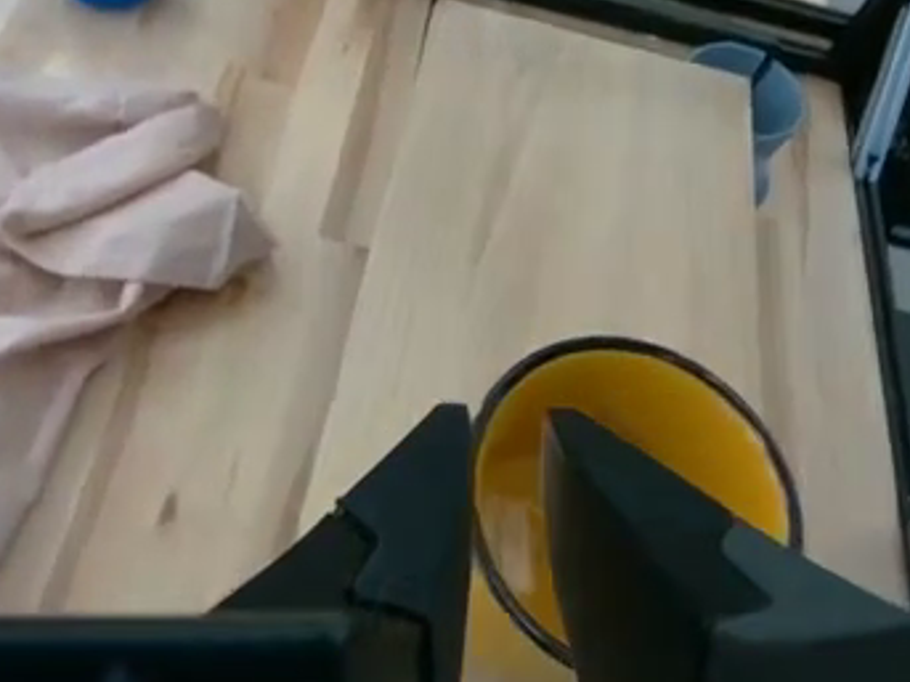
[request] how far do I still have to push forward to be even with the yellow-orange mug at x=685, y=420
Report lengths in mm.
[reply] 177 mm.
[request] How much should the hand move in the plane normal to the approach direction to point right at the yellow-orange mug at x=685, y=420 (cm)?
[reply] It's 8.0 cm right and 9.2 cm down.
